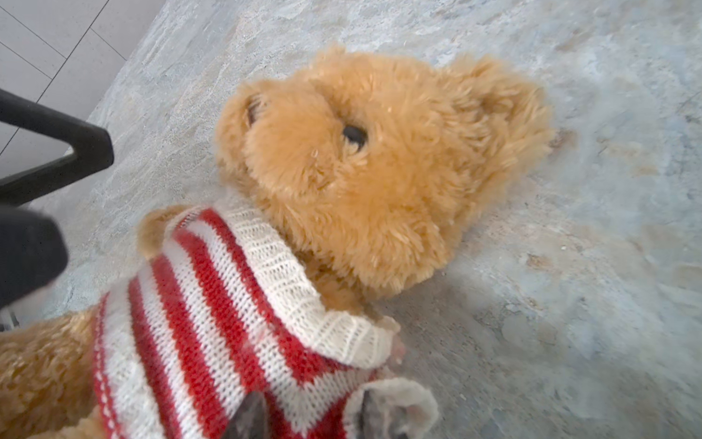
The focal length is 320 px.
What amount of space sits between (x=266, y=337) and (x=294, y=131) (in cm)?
6.6

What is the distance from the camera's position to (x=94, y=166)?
124 millimetres

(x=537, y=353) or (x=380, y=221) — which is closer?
(x=380, y=221)

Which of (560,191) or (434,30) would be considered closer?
(560,191)

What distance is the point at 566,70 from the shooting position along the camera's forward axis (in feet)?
0.646

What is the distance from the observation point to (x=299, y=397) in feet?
0.296

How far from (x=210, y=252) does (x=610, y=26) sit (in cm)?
23.6

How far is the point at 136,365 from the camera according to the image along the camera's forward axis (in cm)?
9.5

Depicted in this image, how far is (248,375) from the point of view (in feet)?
0.300

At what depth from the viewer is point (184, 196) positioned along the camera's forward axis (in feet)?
0.909

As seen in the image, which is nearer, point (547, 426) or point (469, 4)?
point (547, 426)

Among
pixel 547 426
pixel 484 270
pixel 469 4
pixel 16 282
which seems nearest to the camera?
pixel 16 282

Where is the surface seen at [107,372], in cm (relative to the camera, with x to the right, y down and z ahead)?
(-8.1, 4.8, 9.4)

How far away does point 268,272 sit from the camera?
10.7 centimetres

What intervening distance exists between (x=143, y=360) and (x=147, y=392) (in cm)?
1.0

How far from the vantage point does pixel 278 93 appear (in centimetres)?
11.8

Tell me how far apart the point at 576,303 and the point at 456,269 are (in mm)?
49

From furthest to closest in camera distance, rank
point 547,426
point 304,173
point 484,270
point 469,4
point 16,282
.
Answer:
point 469,4, point 484,270, point 547,426, point 304,173, point 16,282

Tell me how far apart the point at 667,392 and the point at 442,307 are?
0.080 metres

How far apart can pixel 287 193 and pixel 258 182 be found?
0.018 metres

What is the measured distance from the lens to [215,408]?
3.43 inches

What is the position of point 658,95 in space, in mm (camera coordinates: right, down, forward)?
(143, -55, 176)

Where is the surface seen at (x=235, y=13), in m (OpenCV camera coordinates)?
(-0.141, -0.230, 0.371)
